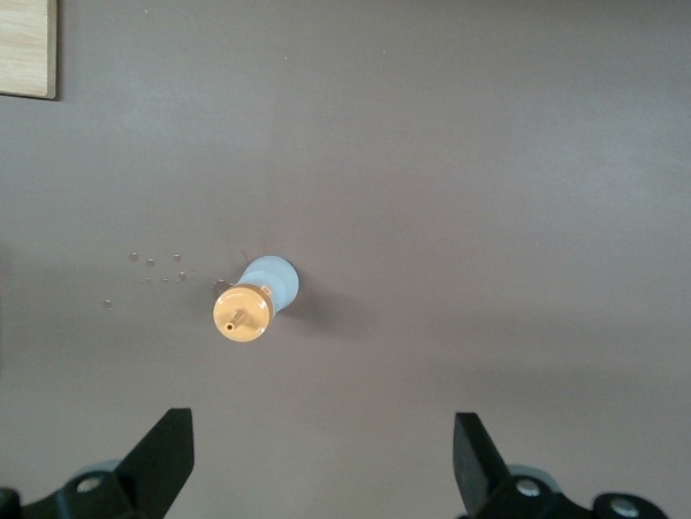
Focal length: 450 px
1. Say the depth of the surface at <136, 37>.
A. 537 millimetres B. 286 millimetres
A.
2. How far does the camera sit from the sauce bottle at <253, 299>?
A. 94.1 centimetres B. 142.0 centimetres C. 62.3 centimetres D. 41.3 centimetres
D.
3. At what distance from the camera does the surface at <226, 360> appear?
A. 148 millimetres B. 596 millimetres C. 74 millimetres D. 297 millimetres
B.
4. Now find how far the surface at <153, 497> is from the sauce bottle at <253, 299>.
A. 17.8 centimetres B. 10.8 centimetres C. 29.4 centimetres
C.
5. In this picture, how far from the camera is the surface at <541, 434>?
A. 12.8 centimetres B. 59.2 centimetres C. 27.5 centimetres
B.
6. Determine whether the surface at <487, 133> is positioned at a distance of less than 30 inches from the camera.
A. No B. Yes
B.
